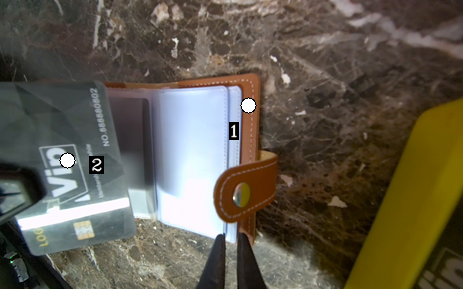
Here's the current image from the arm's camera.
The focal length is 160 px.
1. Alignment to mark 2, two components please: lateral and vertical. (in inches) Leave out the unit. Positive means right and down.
-3.3, -1.8
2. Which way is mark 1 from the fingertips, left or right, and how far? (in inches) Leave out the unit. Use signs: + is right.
+0.5
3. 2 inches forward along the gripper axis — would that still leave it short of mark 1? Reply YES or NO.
NO
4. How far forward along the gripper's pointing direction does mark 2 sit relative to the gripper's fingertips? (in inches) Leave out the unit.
0.5
